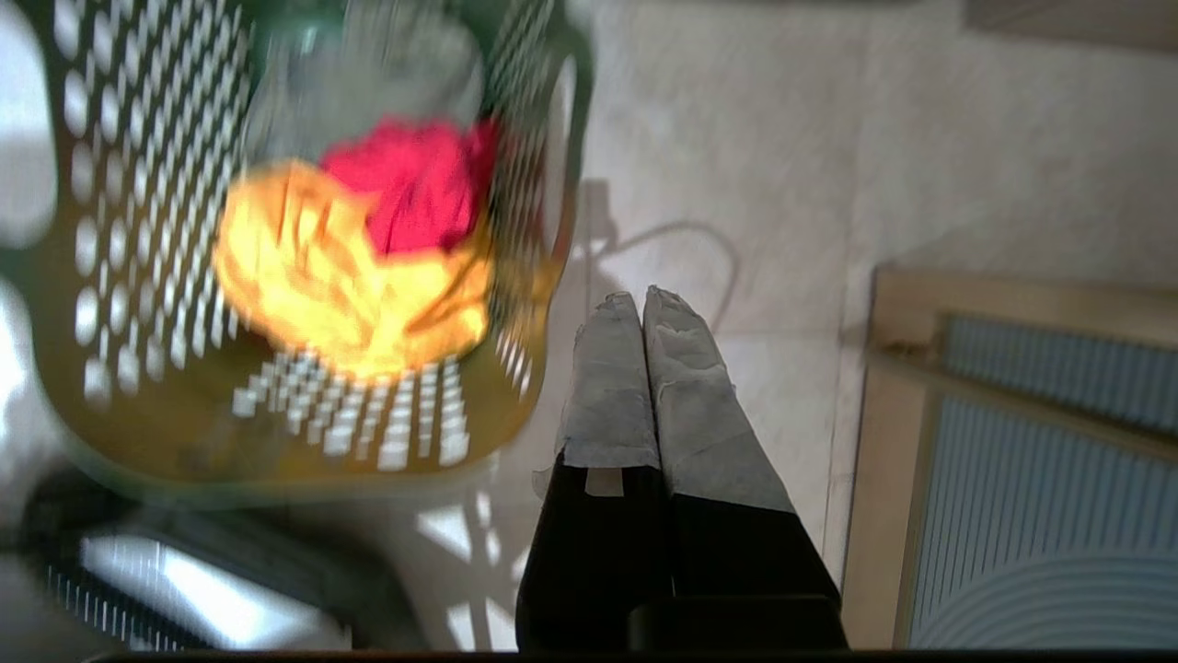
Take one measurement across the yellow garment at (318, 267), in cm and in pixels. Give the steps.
Physical span: about 23.6 cm
Edges: (218, 237), (486, 319)
Apparent span = sqrt((486 - 218)^2 + (319 - 237)^2) = 280 px
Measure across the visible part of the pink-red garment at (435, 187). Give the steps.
Physical span: about 12.6 cm
Edges: (345, 186), (487, 188)
Apparent span = sqrt((487 - 345)^2 + (188 - 186)^2) = 142 px
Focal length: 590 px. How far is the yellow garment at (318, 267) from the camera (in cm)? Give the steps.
Distance from the camera = focal length * physical span / apparent span = 590 * 23.6 / 280 = 49.7 cm
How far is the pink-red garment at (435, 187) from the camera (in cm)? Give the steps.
Distance from the camera = focal length * physical span / apparent span = 590 * 12.6 / 142 = 52.4 cm
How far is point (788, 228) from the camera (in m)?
0.76
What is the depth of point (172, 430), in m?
0.38
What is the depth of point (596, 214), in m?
0.70
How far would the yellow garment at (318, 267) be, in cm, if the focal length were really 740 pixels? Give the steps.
Distance from the camera = focal length * physical span / apparent span = 740 * 23.6 / 280 = 62.4 cm
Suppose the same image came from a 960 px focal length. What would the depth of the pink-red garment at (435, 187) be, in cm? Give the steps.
Distance from the camera = focal length * physical span / apparent span = 960 * 12.6 / 142 = 85.2 cm
